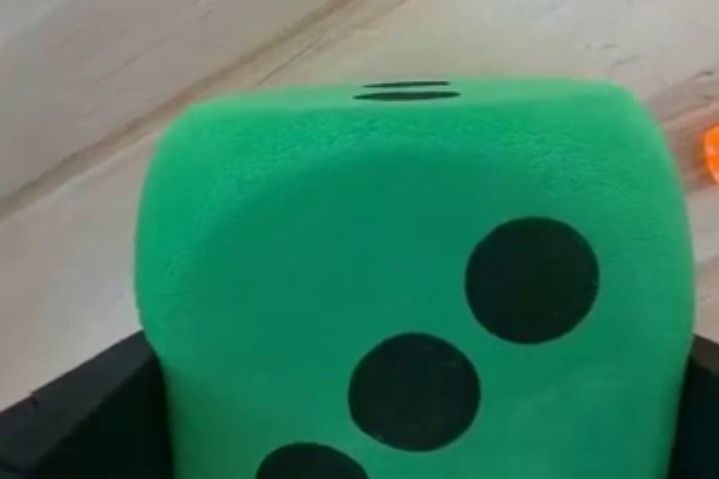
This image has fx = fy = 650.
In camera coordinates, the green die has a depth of 3in.
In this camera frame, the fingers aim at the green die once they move up.
